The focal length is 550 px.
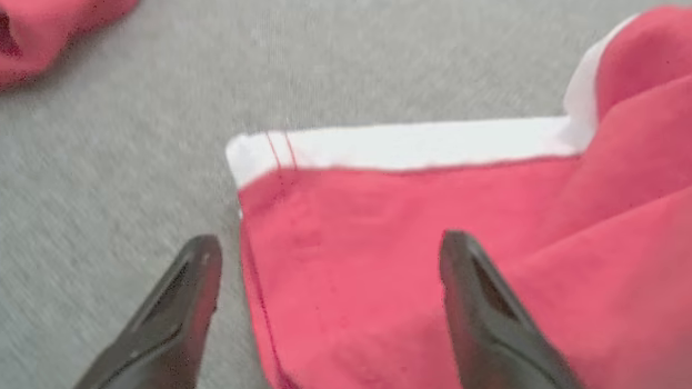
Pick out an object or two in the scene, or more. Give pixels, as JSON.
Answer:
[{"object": "lettered garment", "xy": [610, 240]}]

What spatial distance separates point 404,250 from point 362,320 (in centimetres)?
2.5

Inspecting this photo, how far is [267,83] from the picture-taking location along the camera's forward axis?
0.195 metres

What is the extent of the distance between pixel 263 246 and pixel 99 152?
69 millimetres

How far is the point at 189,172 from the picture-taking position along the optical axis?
0.167m

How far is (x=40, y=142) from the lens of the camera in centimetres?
17.6

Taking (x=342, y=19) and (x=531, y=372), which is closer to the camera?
(x=531, y=372)

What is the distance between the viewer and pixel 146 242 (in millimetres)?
150

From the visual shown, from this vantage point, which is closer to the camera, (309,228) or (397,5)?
(309,228)

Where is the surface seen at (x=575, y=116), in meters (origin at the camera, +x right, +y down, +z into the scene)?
(0.073, -0.025, 0.179)

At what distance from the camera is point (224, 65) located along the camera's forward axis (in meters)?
0.203

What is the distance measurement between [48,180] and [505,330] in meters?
0.144

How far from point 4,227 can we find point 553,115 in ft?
0.573

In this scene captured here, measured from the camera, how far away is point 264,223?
150 mm

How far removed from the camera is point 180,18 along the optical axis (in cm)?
22.3

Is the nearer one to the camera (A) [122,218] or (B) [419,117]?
(A) [122,218]

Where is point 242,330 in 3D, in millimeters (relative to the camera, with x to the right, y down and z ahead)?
(-25, 33, 133)

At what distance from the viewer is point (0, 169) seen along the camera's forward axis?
16.8 centimetres
